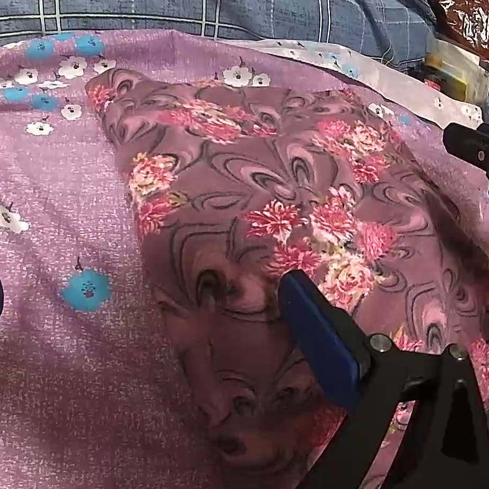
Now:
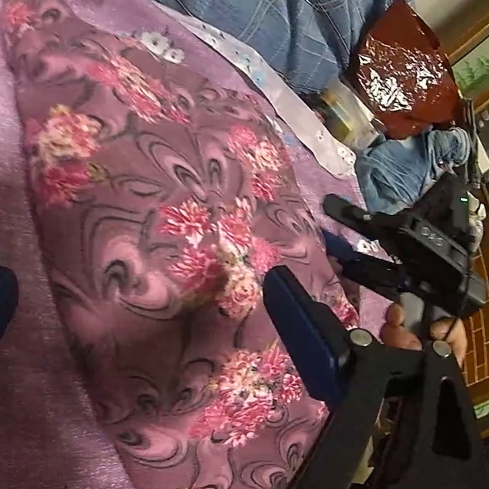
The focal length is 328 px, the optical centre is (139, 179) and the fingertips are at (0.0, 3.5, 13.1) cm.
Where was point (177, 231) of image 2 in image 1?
[262, 232]
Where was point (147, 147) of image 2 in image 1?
[222, 165]
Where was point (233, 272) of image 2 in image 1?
[333, 261]
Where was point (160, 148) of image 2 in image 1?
[235, 163]
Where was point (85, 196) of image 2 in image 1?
[170, 221]
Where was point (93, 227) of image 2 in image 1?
[181, 245]
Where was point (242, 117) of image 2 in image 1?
[333, 112]
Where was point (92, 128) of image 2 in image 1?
[168, 164]
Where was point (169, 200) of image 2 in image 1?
[251, 205]
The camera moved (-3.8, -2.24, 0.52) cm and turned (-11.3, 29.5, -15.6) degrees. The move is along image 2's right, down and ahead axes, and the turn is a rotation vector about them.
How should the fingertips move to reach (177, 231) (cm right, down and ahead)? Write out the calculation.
Match in image 1: (262, 232)
Lens distortion: small
With the camera's turn undone = (262, 232) rotated by (11.3, -29.5, 15.6) degrees = (79, 172)
Shift in x = 79 - 177 = -98 px
Pixels from centre = 79 - 139 = -60 px
Depth = (focal length * move right - pixels from centre * move ahead) / shift = (328 * (-3.8) - (-60) * 0.52) / (-98) = (-1246.4 - (-31.2)) / (-98) = -1215.2 / (-98) = 12.4 cm
Right of the camera = (x - centre x) * depth / focal length = (177 - 139) * 12.4 / 328 = 1.4 cm
Down from the camera = (y - centre y) * depth / focal length = (231 - 179) * 12.4 / 328 = 2.0 cm
From the fingertips = (right, down, depth) - fingertips = (1.4, 2.0, 12.4) - (0.0, 3.5, 13.1) = (1.4, -1.5, -0.7) cm
Between the fingers? maybe
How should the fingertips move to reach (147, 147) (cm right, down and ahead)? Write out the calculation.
Match in image 1: (222, 165)
Lens distortion: small
With the camera's turn undone = (222, 165) rotated by (11.3, -29.5, 15.6) degrees = (61, 98)
Shift in x = 61 - 147 = -86 px
Pixels from centre = 61 - 139 = -78 px
Depth = (focal length * move right - pixels from centre * move ahead) / shift = (328 * (-3.8) - (-78) * 0.52) / (-86) = (-1246.4 - (-40.56)) / (-86) = -1205.84 / (-86) = 14.0 cm
Right of the camera = (x - centre x) * depth / focal length = (147 - 139) * 14.0 / 328 = 0.3 cm
Down from the camera = (y - centre y) * depth / focal length = (147 - 179) * 14.0 / 328 = -1.4 cm
From the fingertips = (right, down, depth) - fingertips = (0.3, -1.4, 14.0) - (0.0, 3.5, 13.1) = (0.3, -4.9, 0.9) cm
Between the fingers? no
